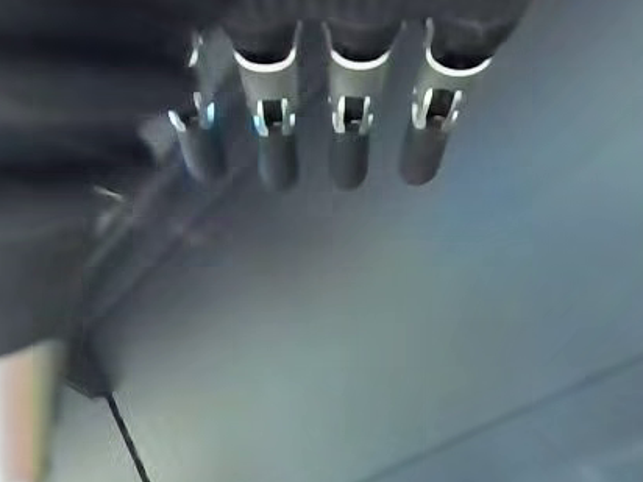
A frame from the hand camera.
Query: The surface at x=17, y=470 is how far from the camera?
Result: 15.8 centimeters.
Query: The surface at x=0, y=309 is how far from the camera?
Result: 10.7 centimeters.
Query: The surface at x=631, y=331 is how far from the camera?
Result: 29.0 centimeters.
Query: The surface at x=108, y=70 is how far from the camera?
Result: 6.5 centimeters.
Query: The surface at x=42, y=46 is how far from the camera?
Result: 6.4 centimeters.
